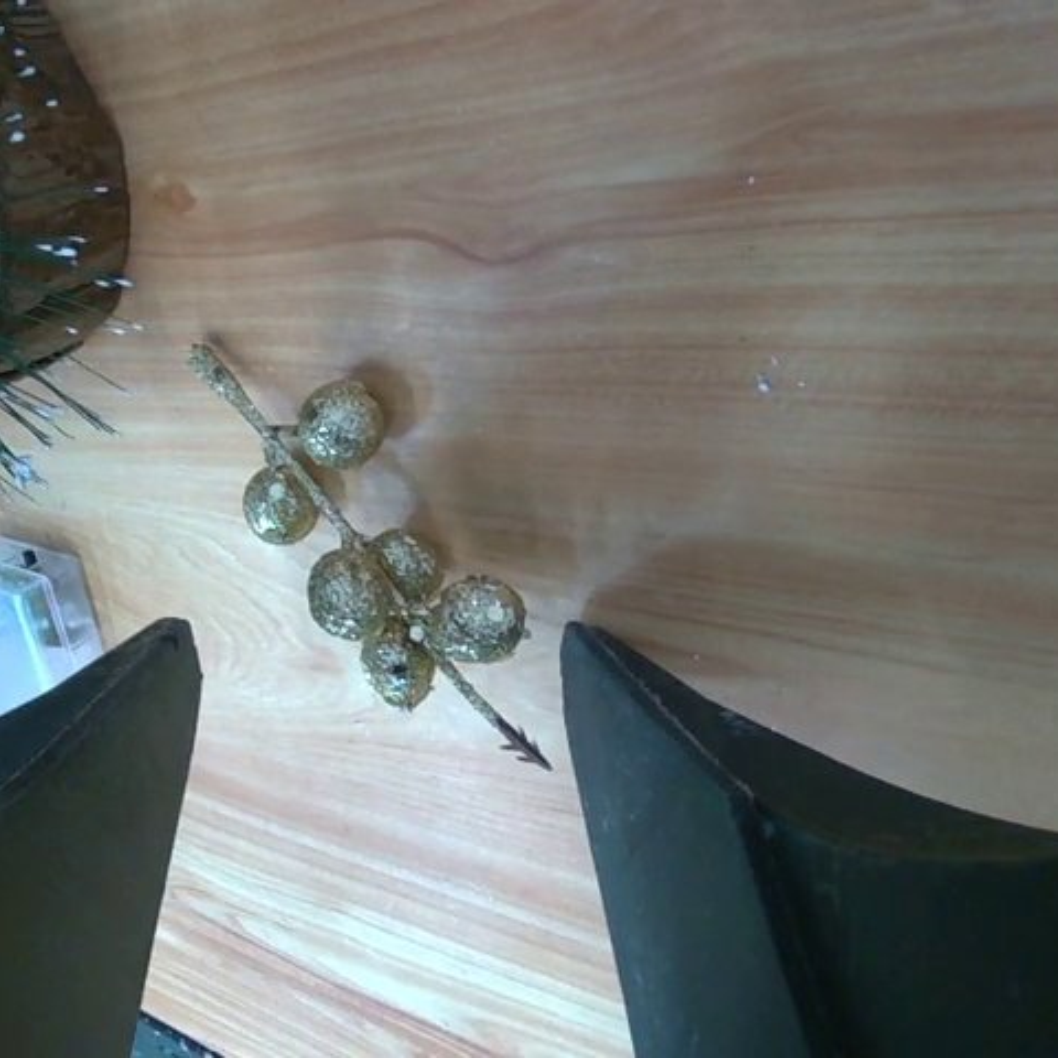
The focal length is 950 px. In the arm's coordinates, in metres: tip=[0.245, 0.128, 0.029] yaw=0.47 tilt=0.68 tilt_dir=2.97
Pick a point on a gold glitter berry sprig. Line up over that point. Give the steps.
Gold glitter berry sprig: at (371, 563)
Going straight down, the gripper lands at: (360, 632)
Offset right in the picture: about -0.002 m
Offset up in the picture: about 0.010 m
Picture right, in the arm's axes = (cos(yaw), sin(yaw)) = (cos(0.47), sin(0.47)) = (0.892, 0.453)
Picture up, in the arm's axes = (-sin(yaw), cos(yaw)) = (-0.453, 0.892)
Move = offset right * picture right + offset up * picture up = -0.002 * (0.892, 0.453) + 0.010 * (-0.453, 0.892) = (-0.006, 0.008) m
Goal = tip + move = (0.245, 0.128) + (-0.006, 0.008) = (0.239, 0.136) m
Distance to move = sqrt((-0.006)^2 + 0.008^2) = 0.010 m
Already lined up (within 0.02 m)? 0.010 < 0.02, so yes
